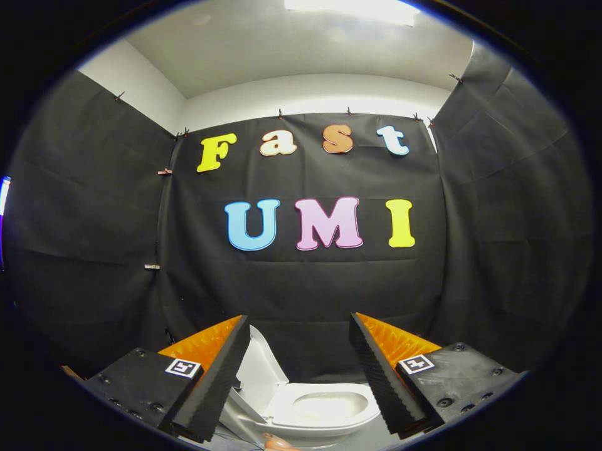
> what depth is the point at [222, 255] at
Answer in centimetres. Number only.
106.6
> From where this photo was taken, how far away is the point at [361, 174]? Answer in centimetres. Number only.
124.4
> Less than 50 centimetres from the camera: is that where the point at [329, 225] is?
nope
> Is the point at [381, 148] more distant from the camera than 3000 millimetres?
nope
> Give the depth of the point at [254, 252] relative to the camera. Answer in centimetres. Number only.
108.0
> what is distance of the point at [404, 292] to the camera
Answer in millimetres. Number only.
1004
